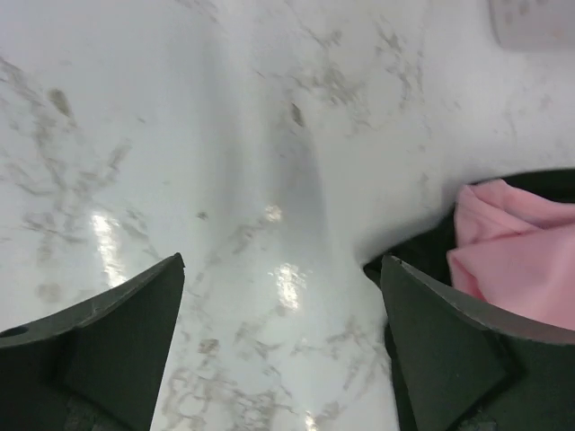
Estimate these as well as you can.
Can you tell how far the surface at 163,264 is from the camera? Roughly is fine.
5 inches
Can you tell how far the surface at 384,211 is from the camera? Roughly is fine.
9 inches
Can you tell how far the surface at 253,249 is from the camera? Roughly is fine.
8 inches
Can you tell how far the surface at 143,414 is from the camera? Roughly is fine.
4 inches
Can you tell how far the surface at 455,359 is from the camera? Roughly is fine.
3 inches
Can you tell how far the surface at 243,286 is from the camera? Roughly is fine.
9 inches
